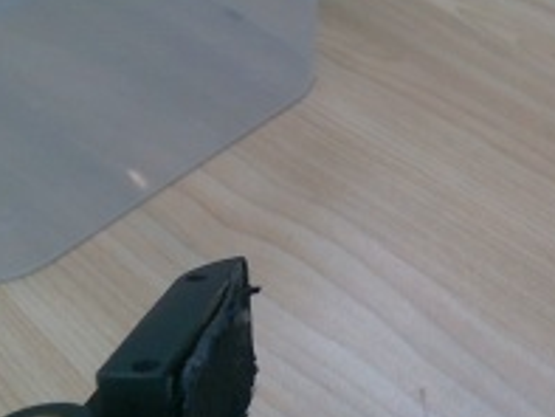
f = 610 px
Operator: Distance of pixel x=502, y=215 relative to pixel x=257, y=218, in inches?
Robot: ~3.7 inches
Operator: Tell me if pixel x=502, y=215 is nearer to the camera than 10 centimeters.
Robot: No
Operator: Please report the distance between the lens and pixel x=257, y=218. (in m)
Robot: ~0.235 meters
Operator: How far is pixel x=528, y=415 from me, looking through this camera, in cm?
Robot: ~17.8 centimeters
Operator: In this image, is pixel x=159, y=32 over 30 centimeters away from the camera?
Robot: No
